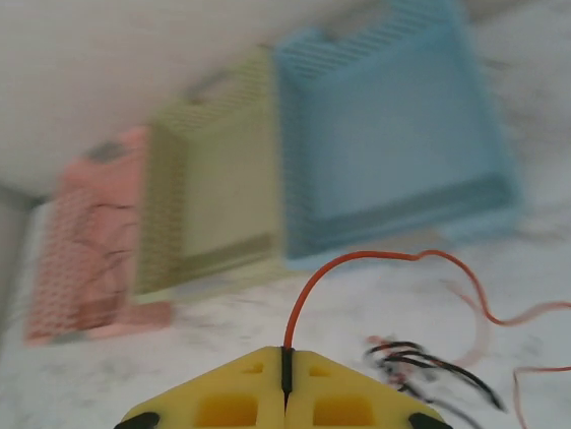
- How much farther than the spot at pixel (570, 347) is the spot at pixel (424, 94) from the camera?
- About 14.5 cm further away.
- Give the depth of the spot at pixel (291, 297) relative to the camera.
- Maybe 45.4 cm.
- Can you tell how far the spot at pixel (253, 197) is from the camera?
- Around 52.8 cm.
